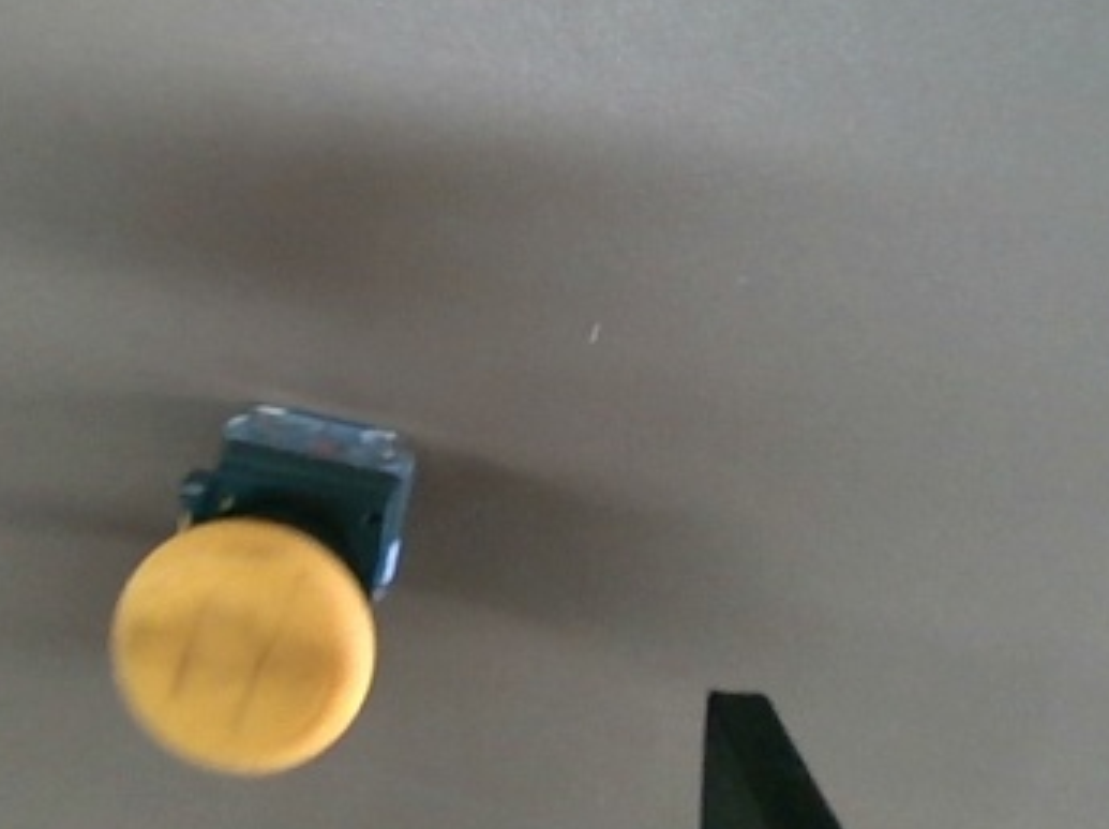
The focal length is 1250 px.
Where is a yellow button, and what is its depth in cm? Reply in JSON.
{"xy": [242, 628], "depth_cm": 17.9}
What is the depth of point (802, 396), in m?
0.249
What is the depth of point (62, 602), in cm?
25.7
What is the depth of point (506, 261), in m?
0.245
